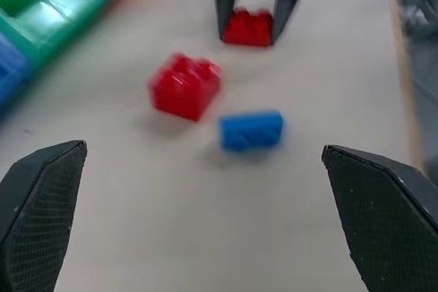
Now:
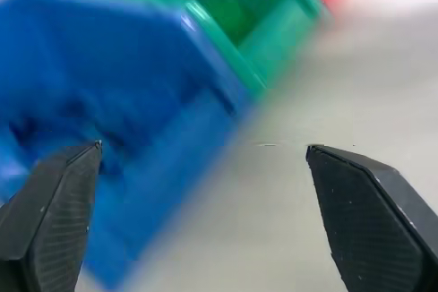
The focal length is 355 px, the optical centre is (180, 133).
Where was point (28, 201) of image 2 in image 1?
on the gripper
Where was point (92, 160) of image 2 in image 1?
on the gripper
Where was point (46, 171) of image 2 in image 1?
on the gripper
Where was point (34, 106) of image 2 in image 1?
out of view
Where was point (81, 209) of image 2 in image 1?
on the gripper
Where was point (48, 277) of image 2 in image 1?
on the gripper
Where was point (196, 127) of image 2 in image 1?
out of view
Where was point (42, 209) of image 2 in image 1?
on the gripper
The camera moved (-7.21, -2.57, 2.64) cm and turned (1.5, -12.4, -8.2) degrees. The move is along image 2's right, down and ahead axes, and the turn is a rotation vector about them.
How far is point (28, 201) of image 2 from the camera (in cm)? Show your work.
Match in image 1: it moves with the camera, so can't triangulate
Depth ~ 6.6 cm
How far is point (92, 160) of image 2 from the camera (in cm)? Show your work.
Match in image 1: it moves with the camera, so can't triangulate
Depth ~ 9.3 cm
